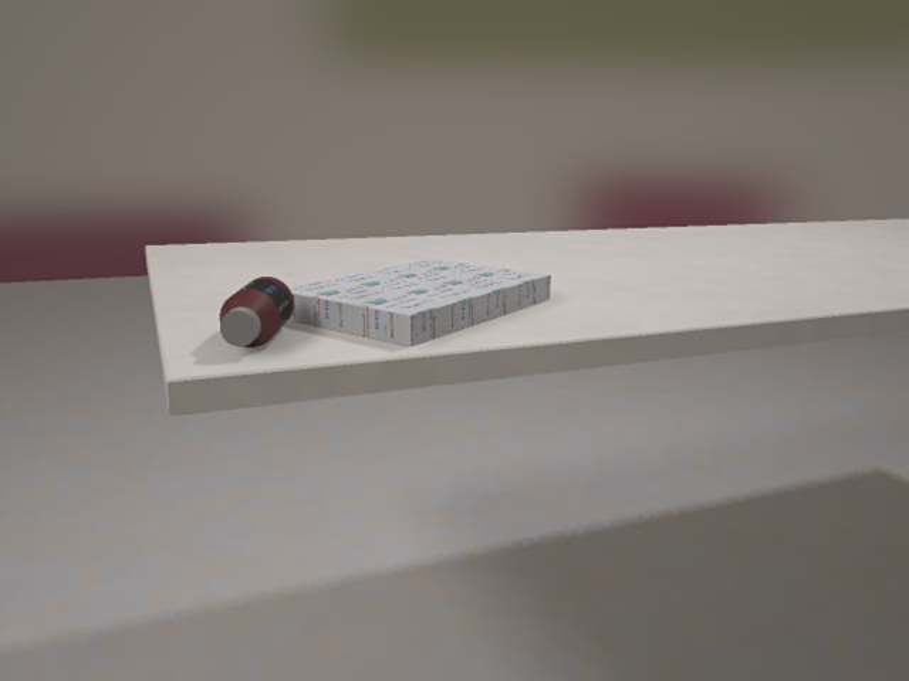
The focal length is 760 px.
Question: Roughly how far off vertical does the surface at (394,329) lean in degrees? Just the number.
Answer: 0

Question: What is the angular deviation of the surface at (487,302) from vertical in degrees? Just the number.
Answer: 0

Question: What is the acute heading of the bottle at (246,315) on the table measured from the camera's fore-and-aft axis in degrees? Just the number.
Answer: 0

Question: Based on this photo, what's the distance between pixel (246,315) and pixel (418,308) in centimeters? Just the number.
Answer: 15

